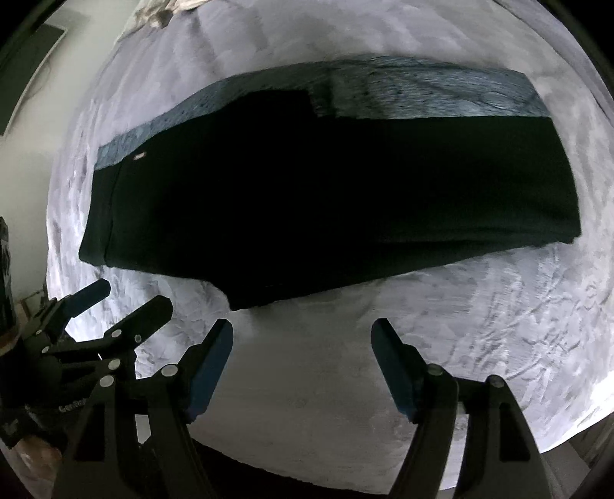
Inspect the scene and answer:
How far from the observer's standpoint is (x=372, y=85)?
5.67 inches

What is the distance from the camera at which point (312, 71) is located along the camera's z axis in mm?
158

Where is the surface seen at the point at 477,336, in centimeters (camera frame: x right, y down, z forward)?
(13.6, 6.0, 14.2)

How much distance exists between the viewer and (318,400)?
0.176 meters

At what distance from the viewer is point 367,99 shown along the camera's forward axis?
148mm

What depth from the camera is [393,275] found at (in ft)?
0.531

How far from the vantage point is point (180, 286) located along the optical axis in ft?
0.720

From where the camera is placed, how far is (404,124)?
14.3cm

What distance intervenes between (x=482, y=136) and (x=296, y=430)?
296 mm

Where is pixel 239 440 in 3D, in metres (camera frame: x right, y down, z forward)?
(-0.064, 0.181, 0.181)

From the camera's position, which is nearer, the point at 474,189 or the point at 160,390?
the point at 160,390

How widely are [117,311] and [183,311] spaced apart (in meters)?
0.143

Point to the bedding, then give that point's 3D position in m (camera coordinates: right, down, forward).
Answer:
[499,307], at (0.156, 0.038, 0.139)

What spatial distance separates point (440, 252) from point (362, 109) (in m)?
0.122

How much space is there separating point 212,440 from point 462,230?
31.0 cm

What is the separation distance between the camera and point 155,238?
21.6 centimetres

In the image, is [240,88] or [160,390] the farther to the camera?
[240,88]
